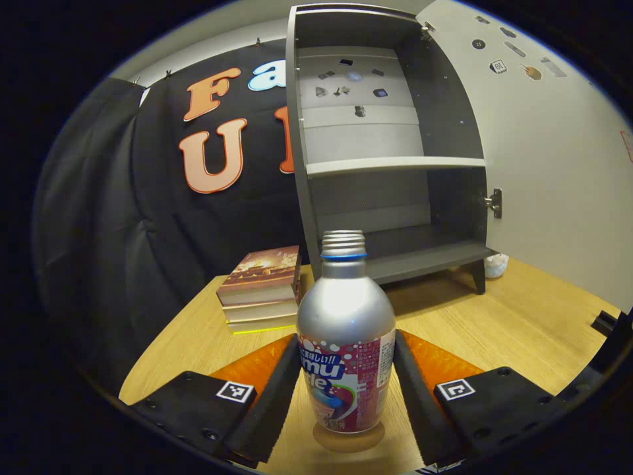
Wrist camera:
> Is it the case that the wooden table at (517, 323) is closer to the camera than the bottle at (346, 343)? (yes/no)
no
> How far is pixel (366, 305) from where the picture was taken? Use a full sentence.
Measured from the camera, pixel (366, 305) is 10.3cm away.
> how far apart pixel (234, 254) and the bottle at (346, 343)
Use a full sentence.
Taking depth into account, pixel (234, 254) and the bottle at (346, 343) are 83.1cm apart.
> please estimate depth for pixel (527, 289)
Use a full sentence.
The z-distance from the camera to pixel (527, 289) is 30.8cm.
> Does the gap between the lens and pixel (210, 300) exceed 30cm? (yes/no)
yes
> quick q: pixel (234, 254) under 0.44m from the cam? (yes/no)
no
